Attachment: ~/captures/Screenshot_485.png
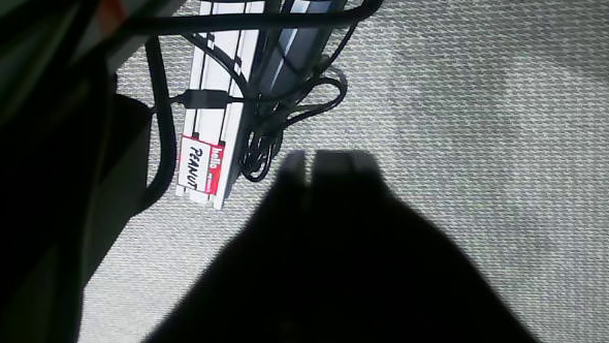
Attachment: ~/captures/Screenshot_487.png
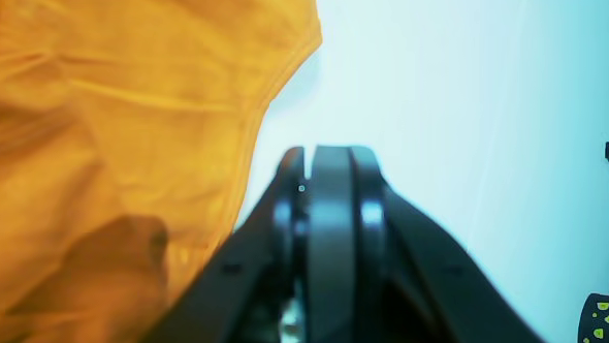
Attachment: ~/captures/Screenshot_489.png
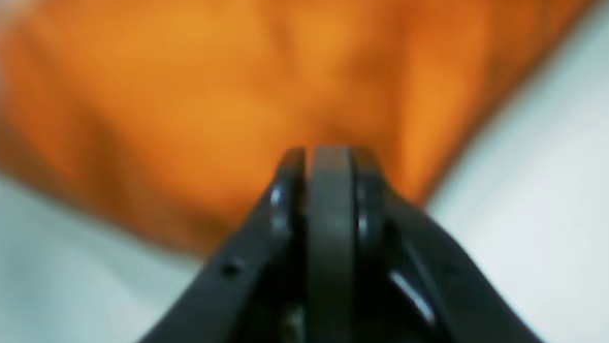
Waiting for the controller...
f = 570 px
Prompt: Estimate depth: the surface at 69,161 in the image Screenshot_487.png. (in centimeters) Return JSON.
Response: {"value_cm": 17.8}

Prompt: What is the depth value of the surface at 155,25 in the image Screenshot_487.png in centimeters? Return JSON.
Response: {"value_cm": 19.8}

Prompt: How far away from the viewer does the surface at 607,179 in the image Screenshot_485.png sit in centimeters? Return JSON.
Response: {"value_cm": 57.7}

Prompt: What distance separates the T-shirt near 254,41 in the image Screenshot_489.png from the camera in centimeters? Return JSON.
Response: {"value_cm": 22.0}

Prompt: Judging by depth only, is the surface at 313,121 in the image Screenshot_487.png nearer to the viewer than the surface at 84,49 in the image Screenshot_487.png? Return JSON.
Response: {"value": false}

